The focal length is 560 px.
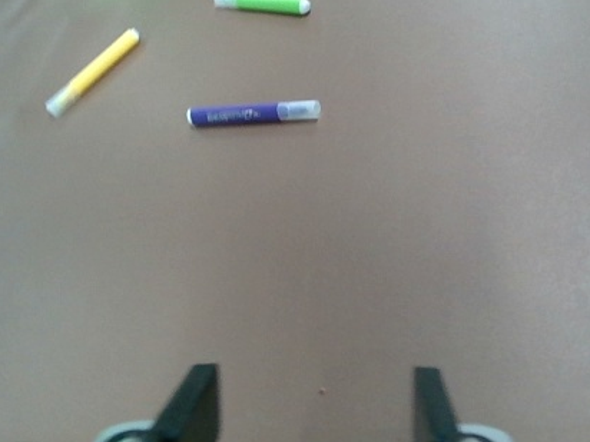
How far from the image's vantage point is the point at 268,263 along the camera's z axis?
0.406 meters

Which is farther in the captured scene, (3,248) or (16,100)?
(16,100)

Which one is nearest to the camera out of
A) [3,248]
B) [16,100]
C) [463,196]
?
[463,196]

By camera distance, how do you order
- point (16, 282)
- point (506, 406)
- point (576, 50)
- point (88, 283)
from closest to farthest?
1. point (506, 406)
2. point (576, 50)
3. point (88, 283)
4. point (16, 282)

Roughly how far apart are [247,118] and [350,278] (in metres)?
0.196

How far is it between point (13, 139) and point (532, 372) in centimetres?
57.9

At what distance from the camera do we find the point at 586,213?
33.1 cm

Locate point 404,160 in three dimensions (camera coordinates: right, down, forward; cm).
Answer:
(8.3, -4.5, 41.0)

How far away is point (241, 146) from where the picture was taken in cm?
48.8

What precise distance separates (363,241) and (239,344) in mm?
108

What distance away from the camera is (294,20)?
1.861ft

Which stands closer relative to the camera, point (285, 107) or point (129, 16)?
point (285, 107)

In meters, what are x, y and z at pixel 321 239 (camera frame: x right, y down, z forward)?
(0.020, 0.013, 0.400)

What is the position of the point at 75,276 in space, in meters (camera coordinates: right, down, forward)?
(-0.177, 0.045, 0.474)

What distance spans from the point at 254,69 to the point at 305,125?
4.29 inches

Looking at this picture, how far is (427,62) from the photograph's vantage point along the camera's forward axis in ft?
1.509

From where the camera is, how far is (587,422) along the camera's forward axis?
0.891ft

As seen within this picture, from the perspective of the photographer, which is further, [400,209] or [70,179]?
[70,179]

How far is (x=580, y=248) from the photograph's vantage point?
0.321m

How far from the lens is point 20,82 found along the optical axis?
0.704 meters

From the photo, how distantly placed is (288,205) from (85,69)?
0.375m

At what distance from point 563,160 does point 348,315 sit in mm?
178

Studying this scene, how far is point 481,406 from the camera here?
0.973 ft
